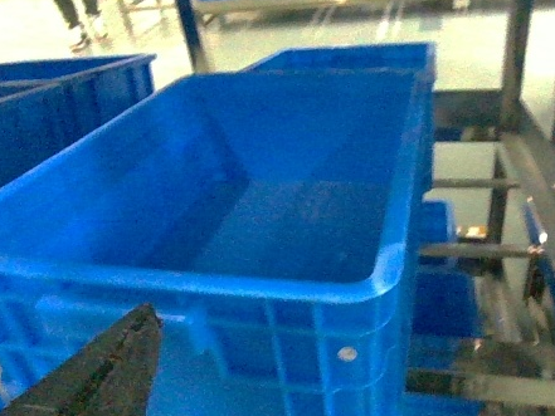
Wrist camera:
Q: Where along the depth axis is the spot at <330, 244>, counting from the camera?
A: Roughly 23.3 inches
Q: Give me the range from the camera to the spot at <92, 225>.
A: Roughly 20.2 inches
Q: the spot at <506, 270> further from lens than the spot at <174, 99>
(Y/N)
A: Y
